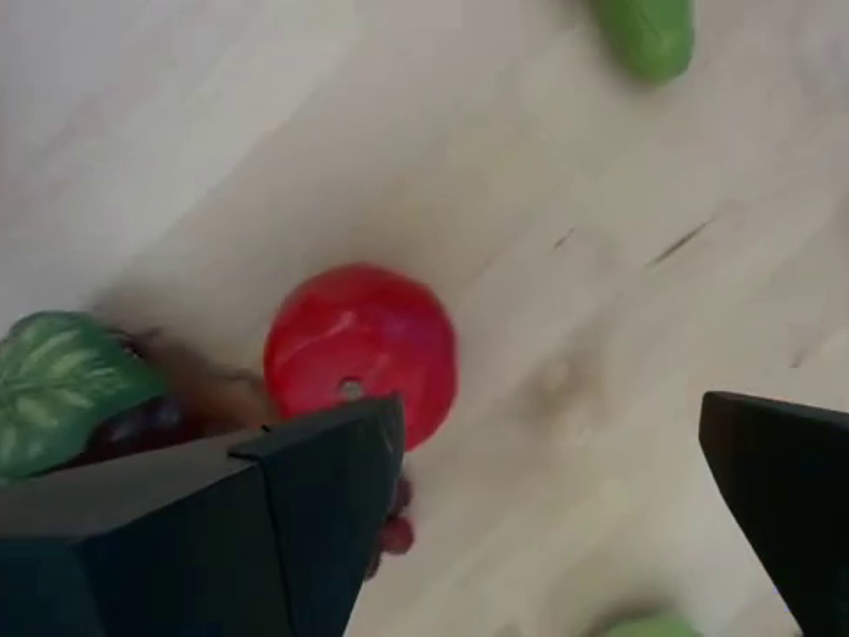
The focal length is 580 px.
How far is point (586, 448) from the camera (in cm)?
27.0
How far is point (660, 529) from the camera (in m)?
0.291
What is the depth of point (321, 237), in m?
0.223
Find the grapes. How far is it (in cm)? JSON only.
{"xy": [135, 425], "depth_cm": 19.1}
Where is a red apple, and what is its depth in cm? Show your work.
Pixel: (359, 354)
Endpoints: (271, 325), (458, 375)
Apparent span = sqrt((458 - 271)^2 + (375 - 325)^2) = 194 px
Actual span ≈ 6.5 cm
Distance = focal length * actual span / apparent span = 580 * 6.5 / 194 = 19.4 cm
